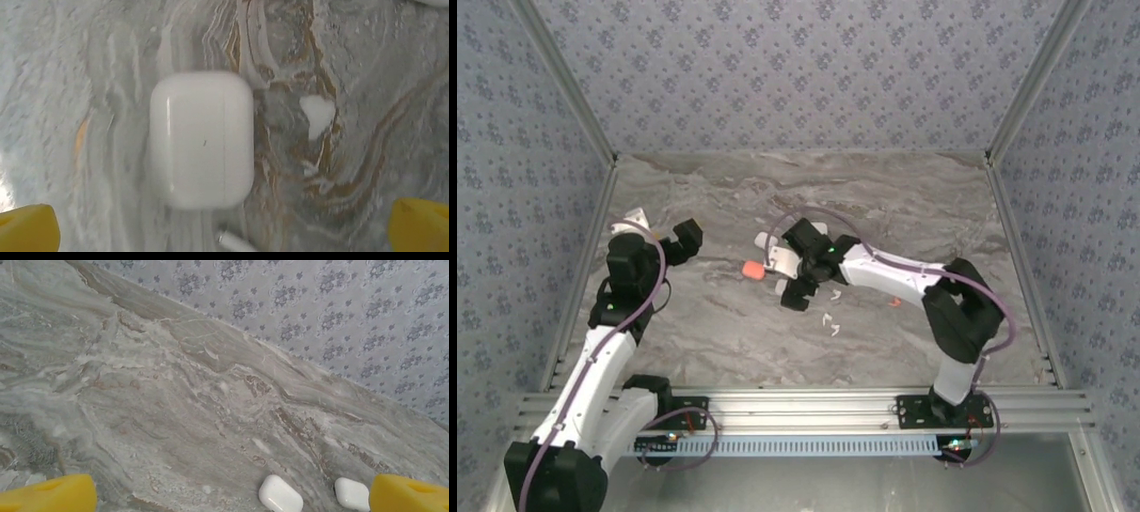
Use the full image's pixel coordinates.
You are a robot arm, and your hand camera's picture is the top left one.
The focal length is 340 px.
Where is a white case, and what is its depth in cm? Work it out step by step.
Position in the image: (201, 138)
Opposite edges: (201, 72), (201, 209)
Apparent span = 209 - 72 = 137 px
Actual span ≈ 5.7 cm
Distance = focal length · actual span / apparent span = 340 · 5.7 / 137 = 14.1 cm
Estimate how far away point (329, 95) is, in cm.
17.0
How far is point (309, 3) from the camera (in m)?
0.17
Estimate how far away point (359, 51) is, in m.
0.17
